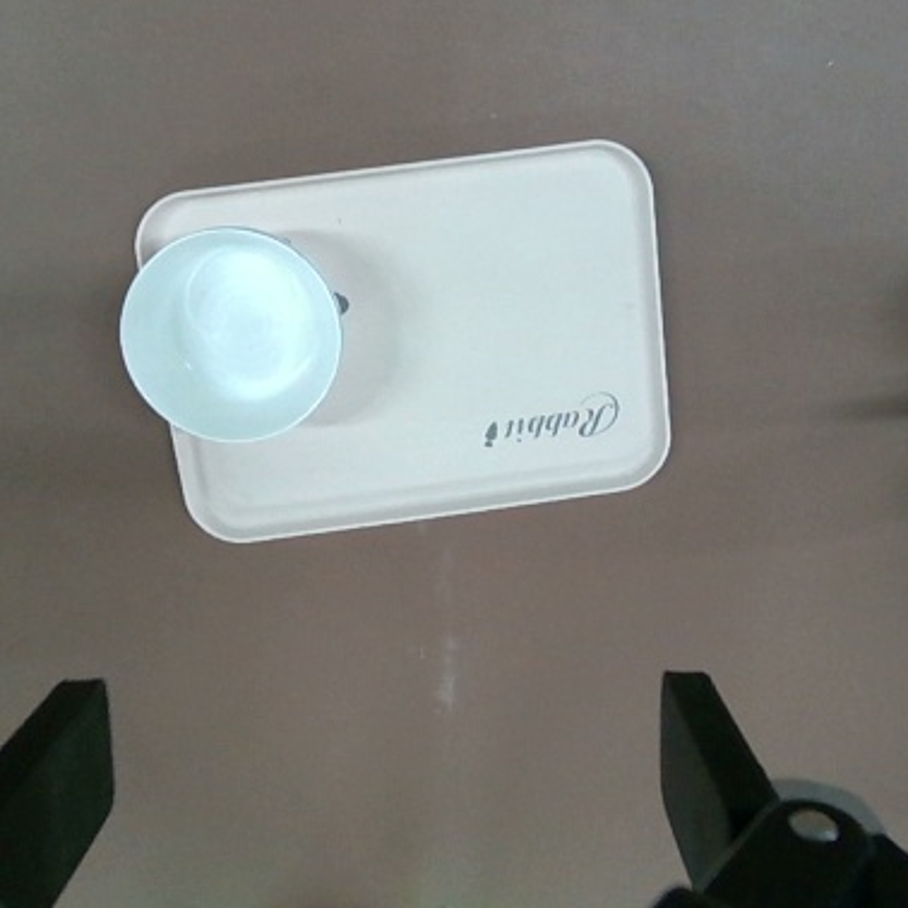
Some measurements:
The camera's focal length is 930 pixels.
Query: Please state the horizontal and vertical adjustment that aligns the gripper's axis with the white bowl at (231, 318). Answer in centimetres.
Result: left: 11.8cm and up: 4.2cm
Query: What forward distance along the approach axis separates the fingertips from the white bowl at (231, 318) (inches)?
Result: 15.3in
